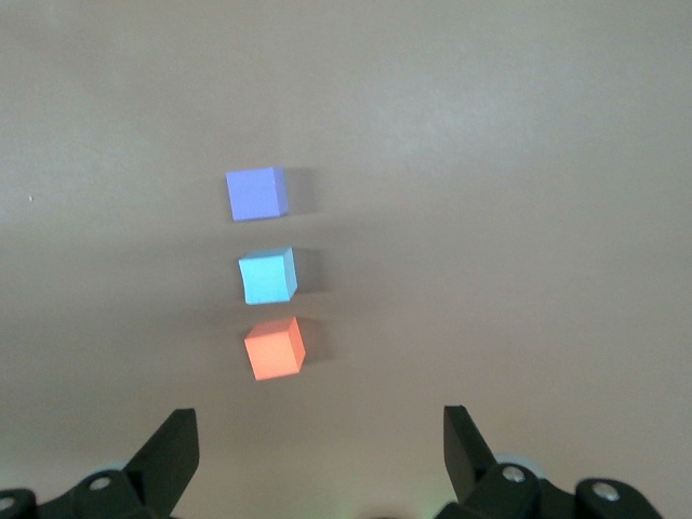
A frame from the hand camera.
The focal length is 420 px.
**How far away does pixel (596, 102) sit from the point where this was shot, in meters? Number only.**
0.529

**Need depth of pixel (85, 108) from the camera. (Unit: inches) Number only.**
22.2

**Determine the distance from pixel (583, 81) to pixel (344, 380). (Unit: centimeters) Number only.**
52.0

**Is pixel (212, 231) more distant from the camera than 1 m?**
No

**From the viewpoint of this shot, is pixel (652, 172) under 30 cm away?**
No

